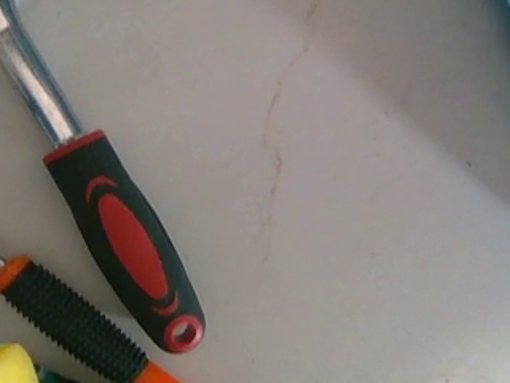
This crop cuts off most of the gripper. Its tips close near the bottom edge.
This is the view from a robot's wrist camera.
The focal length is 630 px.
teleop check: sideways distance from claw to the steel ratchet at (19, 64) (cm)? Digits only. Positive means right.
-8.9
From this vantage point, how far off is the steel ratchet at (19, 64) (cm)? Digits only.
16.9
Which way in the onboard image, up or down, gets the tool pointing at the steel ratchet at (19, 64)?
up
